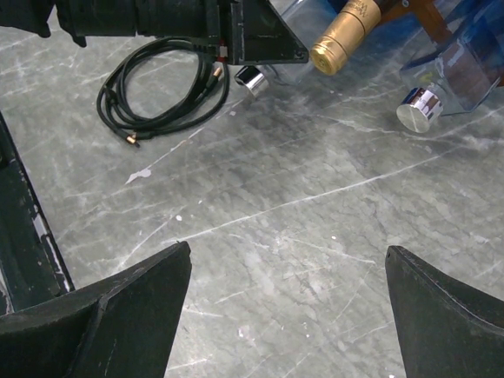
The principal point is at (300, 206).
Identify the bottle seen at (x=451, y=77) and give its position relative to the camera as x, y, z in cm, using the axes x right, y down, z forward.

[12.6, -10.8, 31.4]

